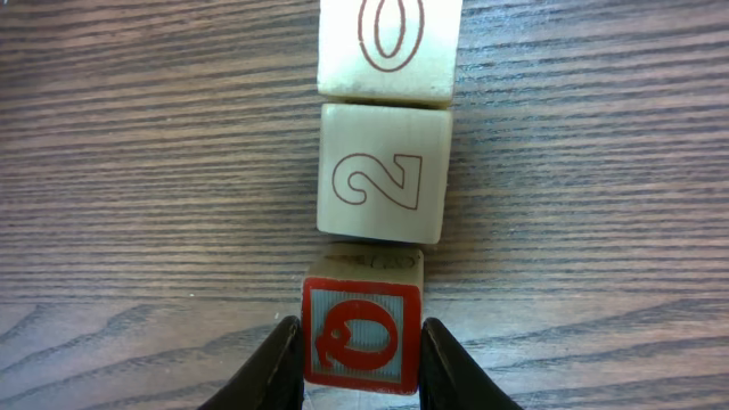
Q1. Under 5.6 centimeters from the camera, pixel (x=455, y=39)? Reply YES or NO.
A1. NO

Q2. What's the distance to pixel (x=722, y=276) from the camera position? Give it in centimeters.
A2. Somewhere near 10.4 centimeters.

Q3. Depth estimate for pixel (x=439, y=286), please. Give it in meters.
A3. Around 0.118 meters.

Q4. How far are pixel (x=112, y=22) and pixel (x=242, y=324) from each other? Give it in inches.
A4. Close to 4.3 inches.

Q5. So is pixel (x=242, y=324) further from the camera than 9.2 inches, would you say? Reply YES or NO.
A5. NO

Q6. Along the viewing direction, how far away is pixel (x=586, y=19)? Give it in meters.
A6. The depth is 0.099 meters.

